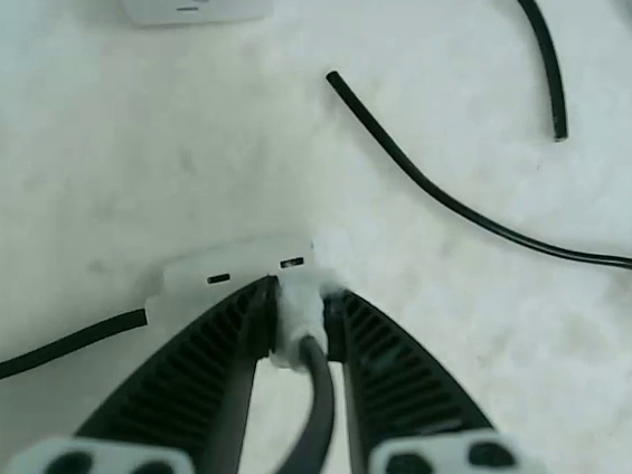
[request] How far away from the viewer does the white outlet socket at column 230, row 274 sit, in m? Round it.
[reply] approximately 0.16 m
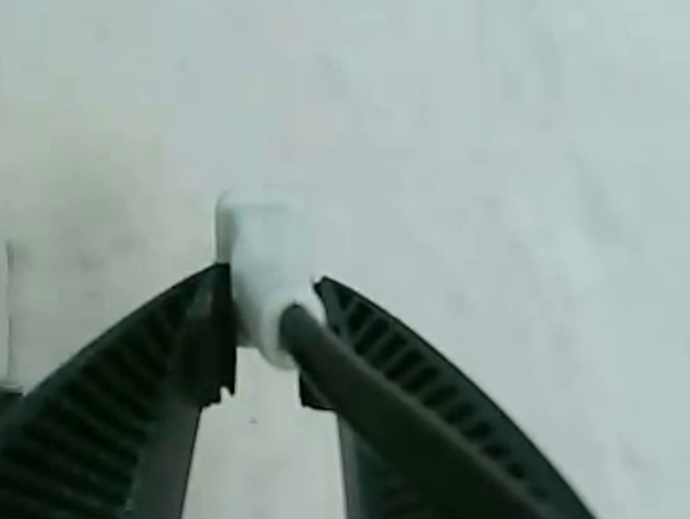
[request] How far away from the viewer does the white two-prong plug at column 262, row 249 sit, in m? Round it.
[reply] approximately 0.13 m
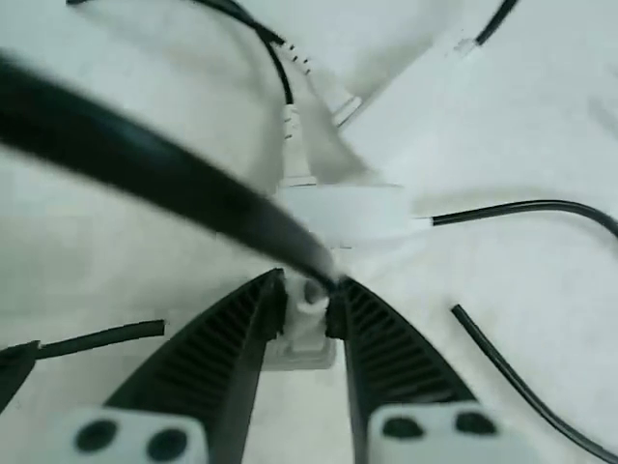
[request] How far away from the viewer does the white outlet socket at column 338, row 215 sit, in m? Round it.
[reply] approximately 0.16 m
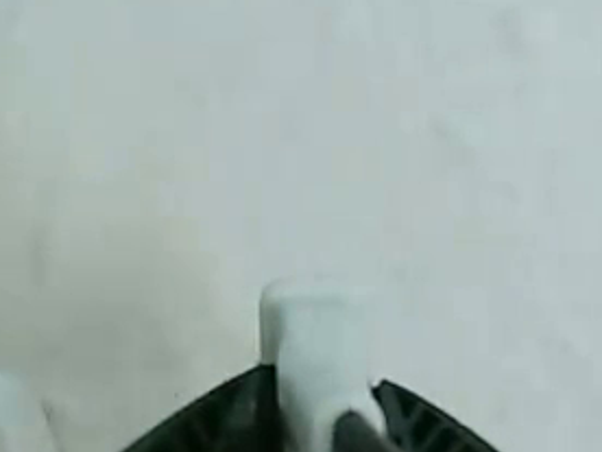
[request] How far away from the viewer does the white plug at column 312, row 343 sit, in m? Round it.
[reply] approximately 0.13 m
